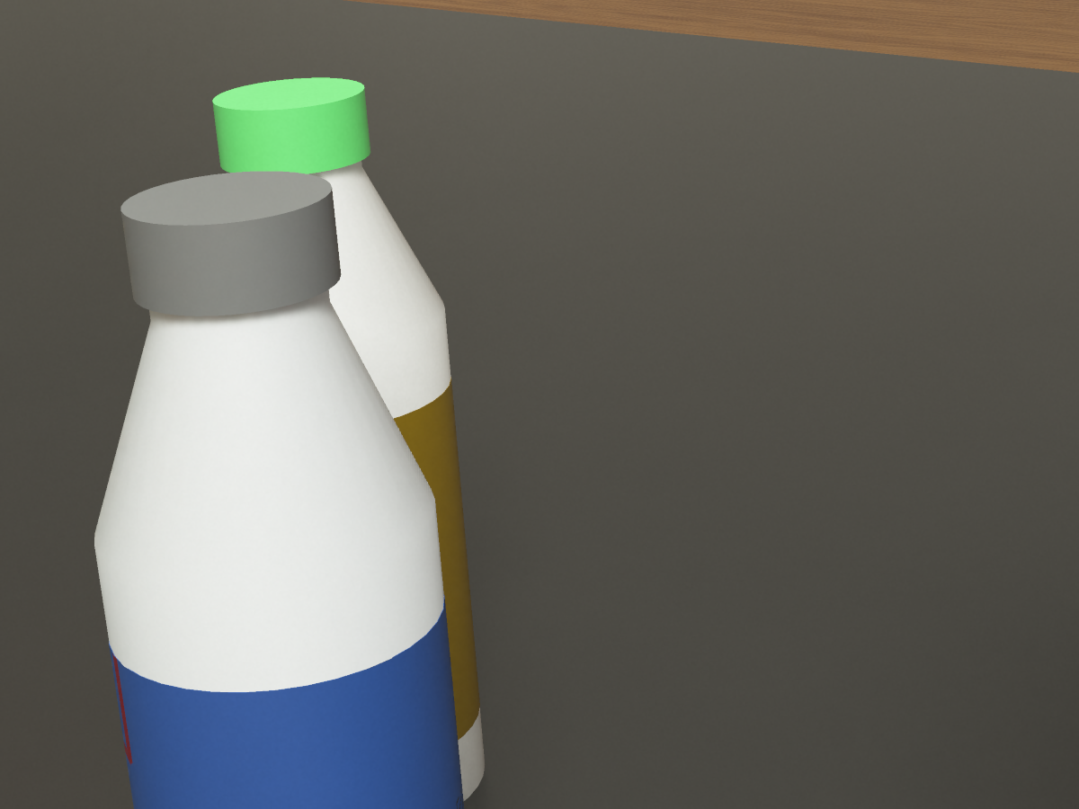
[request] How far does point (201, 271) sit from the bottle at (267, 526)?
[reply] 4 centimetres
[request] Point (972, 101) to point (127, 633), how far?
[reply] 83 centimetres
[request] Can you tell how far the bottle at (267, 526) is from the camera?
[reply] 30 centimetres
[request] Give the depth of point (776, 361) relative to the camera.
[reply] 72 centimetres
